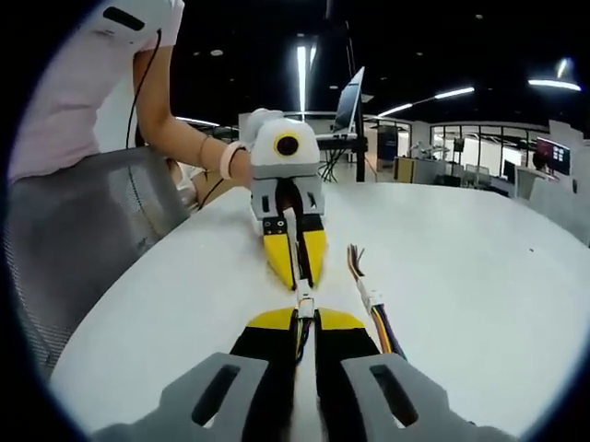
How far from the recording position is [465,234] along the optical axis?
229 millimetres

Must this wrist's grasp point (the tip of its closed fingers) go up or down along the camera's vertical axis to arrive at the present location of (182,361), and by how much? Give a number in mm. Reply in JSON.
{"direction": "down", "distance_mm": 29}

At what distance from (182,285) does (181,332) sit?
0.060 metres

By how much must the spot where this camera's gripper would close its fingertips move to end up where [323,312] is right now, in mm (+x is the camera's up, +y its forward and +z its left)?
(4, -21, -1)

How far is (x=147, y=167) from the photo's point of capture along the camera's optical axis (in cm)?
26.2

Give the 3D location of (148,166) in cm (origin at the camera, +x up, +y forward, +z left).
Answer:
(10.8, 26.4, 27.8)

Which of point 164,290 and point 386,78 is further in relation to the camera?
point 386,78

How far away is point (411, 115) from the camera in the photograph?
184.88 inches

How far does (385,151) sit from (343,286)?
19.081ft

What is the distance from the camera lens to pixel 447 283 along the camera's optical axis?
0.458 ft

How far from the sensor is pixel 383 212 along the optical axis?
0.330 meters

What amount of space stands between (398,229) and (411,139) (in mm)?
6365

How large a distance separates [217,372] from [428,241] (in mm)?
260

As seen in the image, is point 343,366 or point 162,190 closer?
point 343,366

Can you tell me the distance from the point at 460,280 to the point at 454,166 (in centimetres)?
546.7

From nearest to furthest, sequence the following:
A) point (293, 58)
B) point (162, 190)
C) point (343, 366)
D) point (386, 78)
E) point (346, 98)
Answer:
point (343, 366)
point (162, 190)
point (346, 98)
point (293, 58)
point (386, 78)

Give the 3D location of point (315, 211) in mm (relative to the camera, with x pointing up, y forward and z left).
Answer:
(14, 196, -14)

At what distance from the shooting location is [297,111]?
18.118 feet

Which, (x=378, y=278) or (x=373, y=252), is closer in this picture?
(x=378, y=278)

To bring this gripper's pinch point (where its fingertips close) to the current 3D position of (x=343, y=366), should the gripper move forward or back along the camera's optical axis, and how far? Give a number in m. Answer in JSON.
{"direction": "back", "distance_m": 0.076}

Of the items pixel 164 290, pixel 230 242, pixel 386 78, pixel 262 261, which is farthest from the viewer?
pixel 386 78

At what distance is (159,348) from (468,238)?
37.6 centimetres

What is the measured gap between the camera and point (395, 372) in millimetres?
44

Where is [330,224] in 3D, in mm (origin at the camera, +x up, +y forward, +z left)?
(2, 286, -43)

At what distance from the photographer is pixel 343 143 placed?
1.846ft

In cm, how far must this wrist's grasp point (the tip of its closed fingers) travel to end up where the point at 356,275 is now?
5.0

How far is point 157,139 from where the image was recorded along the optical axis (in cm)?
26.9
